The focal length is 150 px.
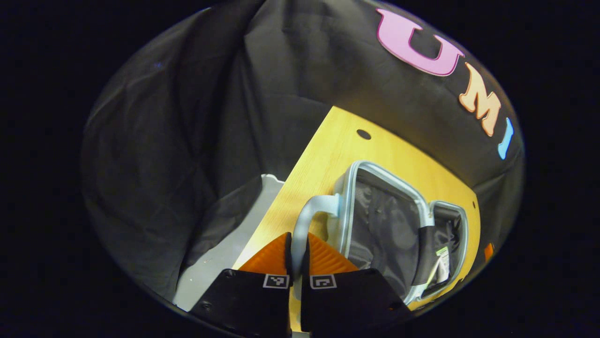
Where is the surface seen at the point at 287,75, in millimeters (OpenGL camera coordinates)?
(-43, 388, -426)

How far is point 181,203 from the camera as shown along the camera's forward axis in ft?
1.19

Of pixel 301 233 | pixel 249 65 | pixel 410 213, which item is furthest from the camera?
pixel 249 65

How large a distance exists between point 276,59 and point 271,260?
58.1 centimetres

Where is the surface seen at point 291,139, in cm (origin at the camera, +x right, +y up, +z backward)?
(-3.7, 17.5, -68.2)

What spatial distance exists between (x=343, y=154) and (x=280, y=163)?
1.703ft

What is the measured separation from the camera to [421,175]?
38.1 centimetres

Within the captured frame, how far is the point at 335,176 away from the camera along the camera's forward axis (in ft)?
1.03

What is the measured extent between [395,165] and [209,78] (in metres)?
0.61

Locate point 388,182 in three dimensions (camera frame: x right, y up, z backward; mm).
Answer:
(162, -21, -240)

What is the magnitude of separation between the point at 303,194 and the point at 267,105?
1.500 ft

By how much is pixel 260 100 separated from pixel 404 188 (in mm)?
570

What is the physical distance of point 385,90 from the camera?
37.4 cm

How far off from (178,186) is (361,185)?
481 millimetres

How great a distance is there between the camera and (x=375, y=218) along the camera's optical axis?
22.8cm

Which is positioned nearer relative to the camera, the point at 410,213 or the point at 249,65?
the point at 410,213

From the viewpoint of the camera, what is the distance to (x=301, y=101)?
0.52 m

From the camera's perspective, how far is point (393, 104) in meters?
0.40

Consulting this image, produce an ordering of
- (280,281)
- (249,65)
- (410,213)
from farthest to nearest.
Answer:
(249,65) > (410,213) > (280,281)

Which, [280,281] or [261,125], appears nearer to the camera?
[280,281]

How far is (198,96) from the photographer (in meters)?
0.28

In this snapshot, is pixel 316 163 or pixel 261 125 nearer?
pixel 316 163

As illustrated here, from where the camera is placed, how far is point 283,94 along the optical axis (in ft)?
1.63
